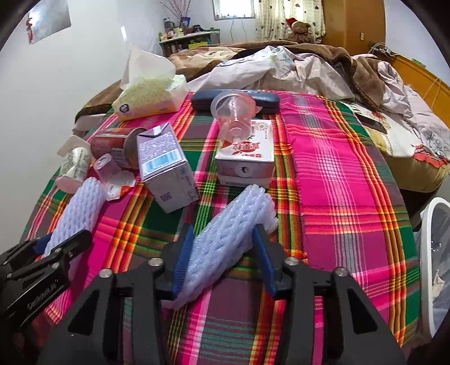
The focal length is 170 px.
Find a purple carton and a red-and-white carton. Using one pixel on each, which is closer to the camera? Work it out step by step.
Purple carton: pixel (166, 168), depth ≈ 11.9 cm
Red-and-white carton: pixel (247, 154), depth ≈ 14.1 cm
Depths: 11.9 < 14.1
Answer: purple carton
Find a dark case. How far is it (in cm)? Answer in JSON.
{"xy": [268, 100], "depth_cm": 23.1}
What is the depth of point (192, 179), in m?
0.137
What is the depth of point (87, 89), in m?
0.921
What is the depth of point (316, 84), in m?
0.501
